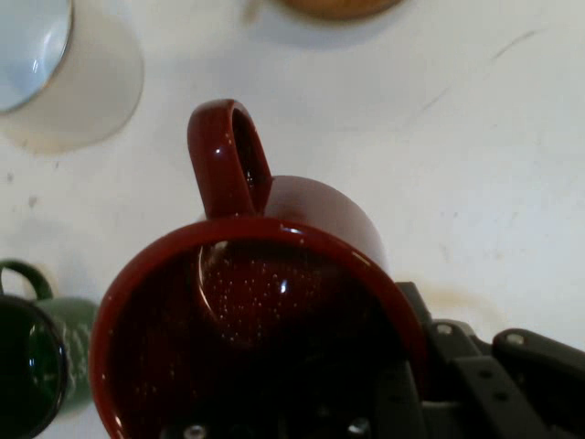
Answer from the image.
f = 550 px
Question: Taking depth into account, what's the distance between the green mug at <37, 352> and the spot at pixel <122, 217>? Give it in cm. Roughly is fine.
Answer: roughly 11 cm

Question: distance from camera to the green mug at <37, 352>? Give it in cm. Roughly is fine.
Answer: roughly 35 cm

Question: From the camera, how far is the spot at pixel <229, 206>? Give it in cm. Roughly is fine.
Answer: roughly 14 cm

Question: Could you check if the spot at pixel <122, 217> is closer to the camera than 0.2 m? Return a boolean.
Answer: false

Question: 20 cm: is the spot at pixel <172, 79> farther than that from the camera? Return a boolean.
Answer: true

